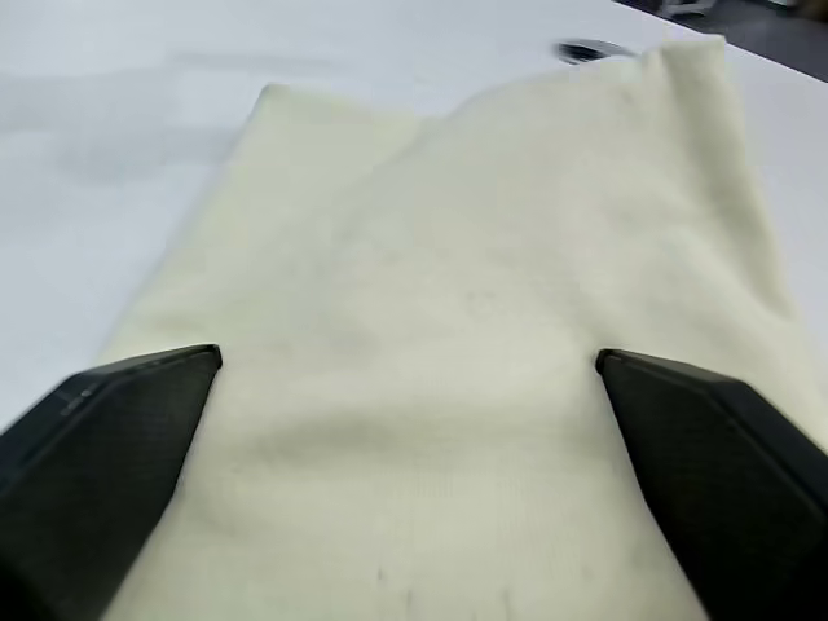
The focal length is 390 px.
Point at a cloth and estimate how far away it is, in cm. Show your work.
Pixel: (409, 285)
Endpoints: (119, 330), (801, 330)
Span in pixels = 801 − 119 = 682 px
Actual span ≈ 18.7 cm
Depth = focal length × actual span ÷ span in pixels = 390 × 18.7 ÷ 682 = 10.7 cm
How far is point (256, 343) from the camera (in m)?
0.097
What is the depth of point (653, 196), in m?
0.122
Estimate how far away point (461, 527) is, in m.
0.078
